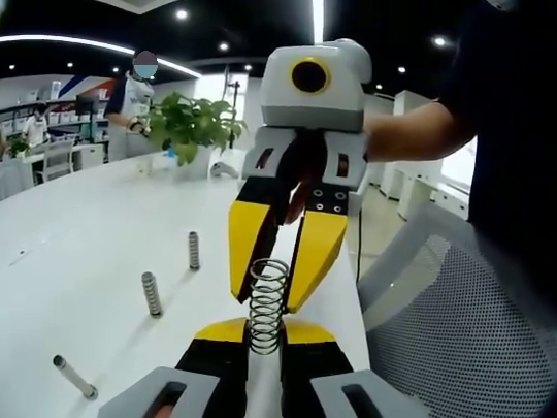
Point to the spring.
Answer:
[268,296]

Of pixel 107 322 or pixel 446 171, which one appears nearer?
pixel 107 322

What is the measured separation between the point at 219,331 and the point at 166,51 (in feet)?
17.972

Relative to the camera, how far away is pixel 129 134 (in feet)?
3.669

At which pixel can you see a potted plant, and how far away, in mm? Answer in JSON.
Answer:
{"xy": [186, 128], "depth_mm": 687}

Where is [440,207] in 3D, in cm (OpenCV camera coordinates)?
(22.1, -0.4, 23.6)

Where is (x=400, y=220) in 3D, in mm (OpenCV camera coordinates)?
(2078, 174, 3291)

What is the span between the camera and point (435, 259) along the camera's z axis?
22.3 centimetres

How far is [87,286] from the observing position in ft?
0.634

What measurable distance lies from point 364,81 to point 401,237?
0.225 m

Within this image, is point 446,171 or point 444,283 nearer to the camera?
point 444,283

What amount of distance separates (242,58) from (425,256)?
204.92 inches

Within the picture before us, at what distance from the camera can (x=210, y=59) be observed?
4036 millimetres

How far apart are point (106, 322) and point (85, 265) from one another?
13.2 cm

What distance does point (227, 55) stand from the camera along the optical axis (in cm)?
393.8

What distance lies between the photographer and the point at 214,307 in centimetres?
22.8

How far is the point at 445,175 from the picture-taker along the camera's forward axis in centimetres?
350.4

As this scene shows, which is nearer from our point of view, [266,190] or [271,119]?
[266,190]

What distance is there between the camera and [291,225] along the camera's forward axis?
0.480 m
